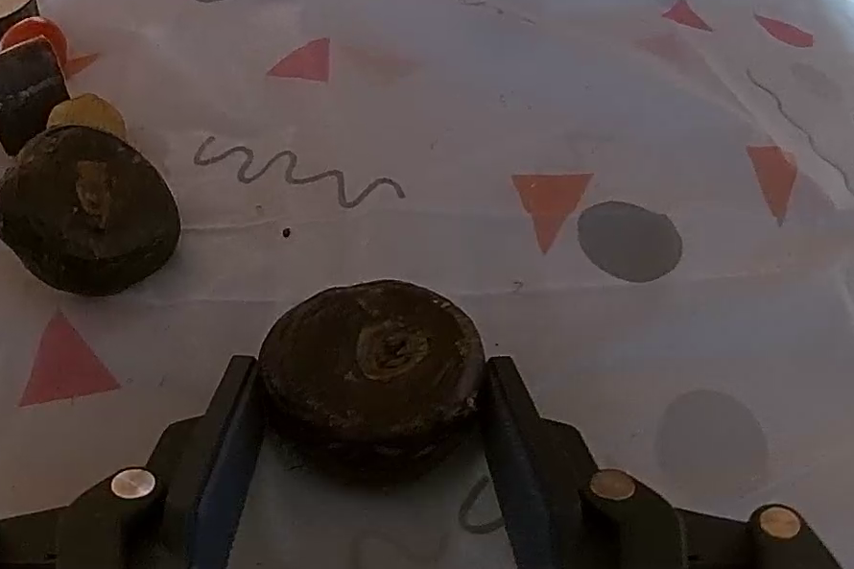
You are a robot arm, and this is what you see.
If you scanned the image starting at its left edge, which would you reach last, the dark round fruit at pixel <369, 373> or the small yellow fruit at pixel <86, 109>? the dark round fruit
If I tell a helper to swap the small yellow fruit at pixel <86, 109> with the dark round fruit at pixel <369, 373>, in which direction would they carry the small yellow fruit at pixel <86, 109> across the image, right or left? right
